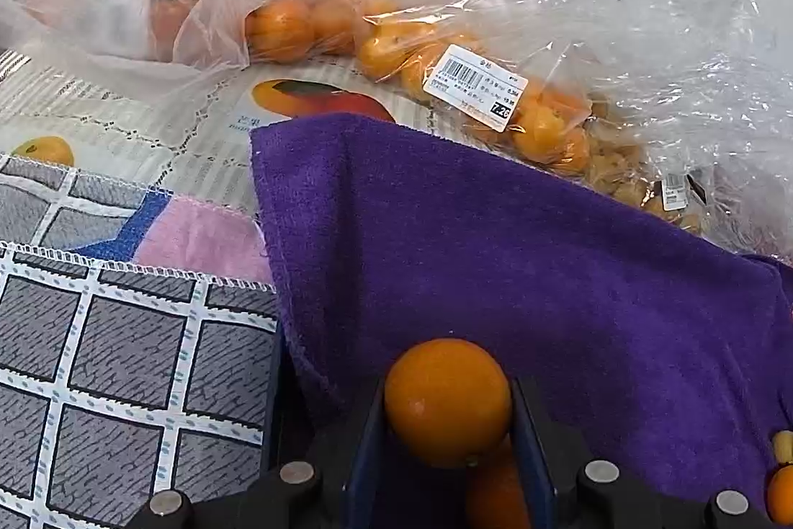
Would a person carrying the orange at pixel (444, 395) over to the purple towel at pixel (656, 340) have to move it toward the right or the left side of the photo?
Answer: right
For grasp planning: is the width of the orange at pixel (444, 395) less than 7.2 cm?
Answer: yes
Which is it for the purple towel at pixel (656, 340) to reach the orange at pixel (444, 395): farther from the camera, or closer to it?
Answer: closer
